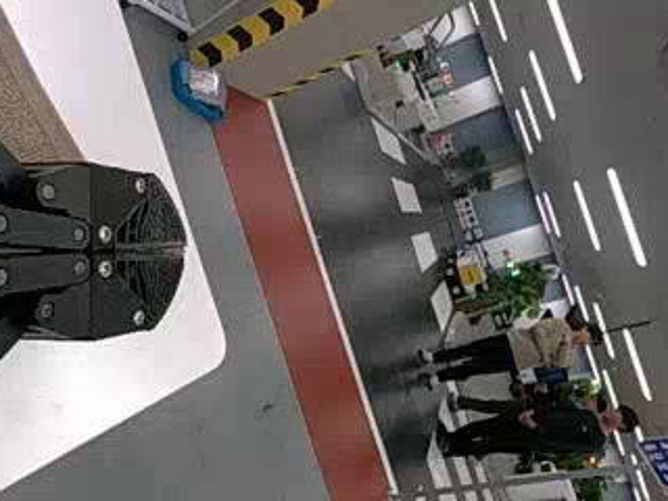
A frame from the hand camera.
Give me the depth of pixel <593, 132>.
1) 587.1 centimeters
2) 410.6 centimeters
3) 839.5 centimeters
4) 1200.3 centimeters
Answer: 1)
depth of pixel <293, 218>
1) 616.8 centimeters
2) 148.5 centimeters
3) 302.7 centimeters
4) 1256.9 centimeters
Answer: 3)
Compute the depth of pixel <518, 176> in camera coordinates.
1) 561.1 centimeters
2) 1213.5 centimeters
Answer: 2)
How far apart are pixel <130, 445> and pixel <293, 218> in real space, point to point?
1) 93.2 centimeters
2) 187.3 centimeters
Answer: 2)
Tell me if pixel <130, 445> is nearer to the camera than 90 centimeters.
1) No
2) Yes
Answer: 1)
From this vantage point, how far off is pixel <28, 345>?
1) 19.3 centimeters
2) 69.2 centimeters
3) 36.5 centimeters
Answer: 3)
